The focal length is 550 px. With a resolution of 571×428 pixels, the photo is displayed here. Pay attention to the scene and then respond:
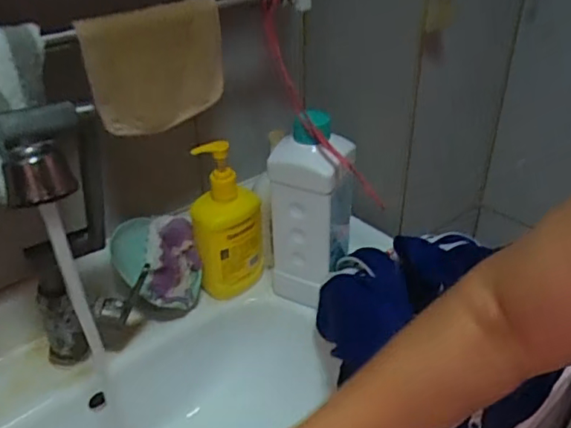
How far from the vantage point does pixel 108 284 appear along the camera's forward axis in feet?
2.09

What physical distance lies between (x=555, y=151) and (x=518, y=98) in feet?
0.41

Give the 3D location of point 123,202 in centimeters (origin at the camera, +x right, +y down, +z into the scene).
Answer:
(-19.2, -1.4, 64.5)

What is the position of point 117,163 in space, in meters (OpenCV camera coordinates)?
(-0.178, -0.054, 0.579)

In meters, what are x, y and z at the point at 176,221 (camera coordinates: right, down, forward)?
(-0.127, 0.008, 0.638)

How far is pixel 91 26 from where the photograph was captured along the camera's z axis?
479 mm

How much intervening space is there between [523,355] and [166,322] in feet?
1.39

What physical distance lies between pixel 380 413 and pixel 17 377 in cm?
41.2

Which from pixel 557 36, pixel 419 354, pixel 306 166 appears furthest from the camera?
pixel 557 36

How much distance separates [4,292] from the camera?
0.60 m

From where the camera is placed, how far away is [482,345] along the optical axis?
1.203ft

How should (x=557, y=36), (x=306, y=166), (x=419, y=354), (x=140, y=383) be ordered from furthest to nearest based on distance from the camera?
(x=557, y=36) → (x=140, y=383) → (x=306, y=166) → (x=419, y=354)

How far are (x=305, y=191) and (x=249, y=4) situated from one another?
193 millimetres

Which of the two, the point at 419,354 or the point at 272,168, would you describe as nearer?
the point at 419,354

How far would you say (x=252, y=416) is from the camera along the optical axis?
0.67 metres

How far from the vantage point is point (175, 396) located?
648 millimetres

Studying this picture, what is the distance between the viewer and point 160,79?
547 millimetres

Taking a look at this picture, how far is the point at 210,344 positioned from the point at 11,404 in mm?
220

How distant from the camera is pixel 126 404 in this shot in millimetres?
616

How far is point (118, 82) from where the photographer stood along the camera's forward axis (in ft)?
1.77

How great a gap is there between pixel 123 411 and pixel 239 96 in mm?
387

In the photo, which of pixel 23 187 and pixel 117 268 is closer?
pixel 23 187

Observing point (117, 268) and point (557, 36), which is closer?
point (117, 268)
